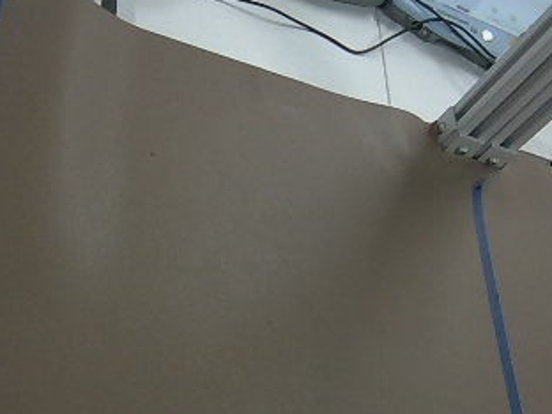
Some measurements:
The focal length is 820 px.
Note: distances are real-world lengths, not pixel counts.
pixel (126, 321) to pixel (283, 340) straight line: 104 millimeters
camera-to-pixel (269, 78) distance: 650 millimeters
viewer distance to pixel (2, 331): 435 millimeters
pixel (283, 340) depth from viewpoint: 517 millimeters
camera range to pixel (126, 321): 473 millimeters
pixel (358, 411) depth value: 513 millimeters
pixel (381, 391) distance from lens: 530 millimeters
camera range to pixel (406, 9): 946 millimeters
